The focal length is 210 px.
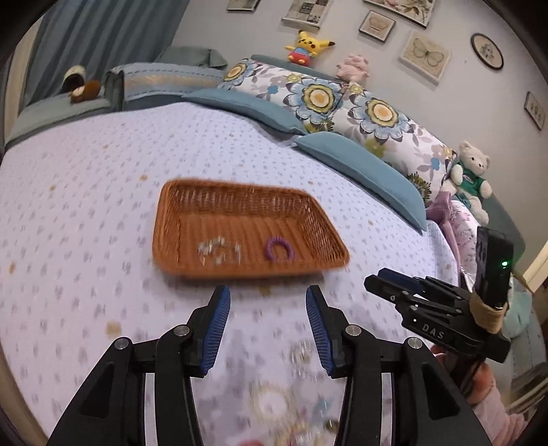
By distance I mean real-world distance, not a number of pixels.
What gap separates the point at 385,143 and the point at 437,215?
410 mm

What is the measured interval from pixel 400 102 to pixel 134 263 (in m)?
1.403

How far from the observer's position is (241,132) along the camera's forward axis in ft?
2.476

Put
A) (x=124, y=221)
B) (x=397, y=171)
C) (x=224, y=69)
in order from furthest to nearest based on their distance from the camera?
(x=224, y=69) → (x=397, y=171) → (x=124, y=221)

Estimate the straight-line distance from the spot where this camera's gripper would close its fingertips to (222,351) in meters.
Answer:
0.139

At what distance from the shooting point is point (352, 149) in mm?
771

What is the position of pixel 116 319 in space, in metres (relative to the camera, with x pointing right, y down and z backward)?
(-0.177, 0.098, -0.183)

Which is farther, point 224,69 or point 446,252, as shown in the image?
point 224,69

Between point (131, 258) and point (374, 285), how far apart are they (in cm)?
31.0

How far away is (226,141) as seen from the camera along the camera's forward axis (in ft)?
2.259

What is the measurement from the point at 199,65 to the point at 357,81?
47.54 inches

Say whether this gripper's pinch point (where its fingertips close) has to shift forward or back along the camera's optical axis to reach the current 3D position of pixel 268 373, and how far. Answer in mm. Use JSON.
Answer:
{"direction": "forward", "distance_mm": 79}

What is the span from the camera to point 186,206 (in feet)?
1.132

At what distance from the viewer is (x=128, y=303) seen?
0.673ft

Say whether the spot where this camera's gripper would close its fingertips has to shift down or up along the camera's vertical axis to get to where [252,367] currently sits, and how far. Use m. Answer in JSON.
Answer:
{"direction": "down", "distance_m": 0.118}

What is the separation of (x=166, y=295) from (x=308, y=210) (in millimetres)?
304

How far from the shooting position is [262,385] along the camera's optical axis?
196 millimetres

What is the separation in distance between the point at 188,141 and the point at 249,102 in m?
0.402

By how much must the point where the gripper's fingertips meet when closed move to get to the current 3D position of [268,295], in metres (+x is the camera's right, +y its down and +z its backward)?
(-0.002, 0.054, -0.169)

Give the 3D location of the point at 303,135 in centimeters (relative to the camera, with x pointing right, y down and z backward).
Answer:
(15.6, -46.0, -89.1)

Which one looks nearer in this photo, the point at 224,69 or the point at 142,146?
the point at 142,146

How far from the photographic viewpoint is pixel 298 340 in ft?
0.850

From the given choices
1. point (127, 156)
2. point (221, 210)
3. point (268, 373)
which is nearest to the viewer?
point (268, 373)

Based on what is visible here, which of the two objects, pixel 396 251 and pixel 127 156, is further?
pixel 396 251

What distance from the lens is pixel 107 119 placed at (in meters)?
0.555

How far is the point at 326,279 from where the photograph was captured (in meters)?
0.360

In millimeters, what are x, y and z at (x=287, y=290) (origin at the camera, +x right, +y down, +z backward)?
(28, 86, -318)
